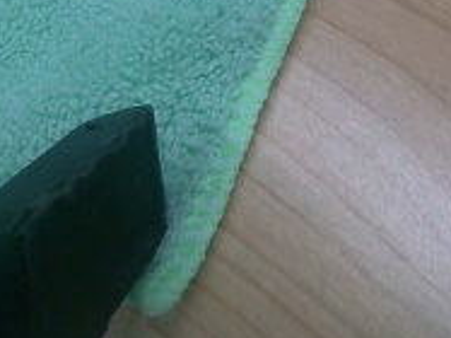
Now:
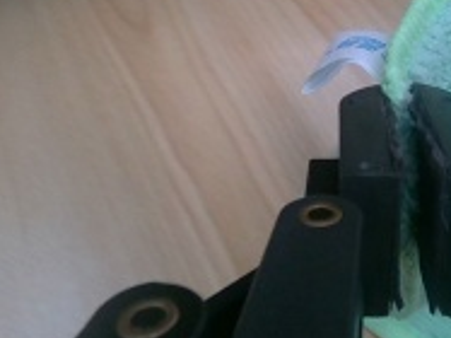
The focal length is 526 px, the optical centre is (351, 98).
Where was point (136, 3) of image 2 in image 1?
out of view
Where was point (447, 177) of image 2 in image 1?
on the gripper
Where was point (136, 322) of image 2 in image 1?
on the gripper
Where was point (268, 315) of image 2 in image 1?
on the gripper
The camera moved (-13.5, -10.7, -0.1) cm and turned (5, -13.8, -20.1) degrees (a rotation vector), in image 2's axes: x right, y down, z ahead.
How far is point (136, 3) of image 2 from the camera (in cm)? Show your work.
Same point in image 1: out of view, so can't triangulate
Estimated depth ≈ 21.0 cm
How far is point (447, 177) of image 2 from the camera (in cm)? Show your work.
Same point in image 1: it moves with the camera, so can't triangulate
Estimated depth ≈ 7.3 cm
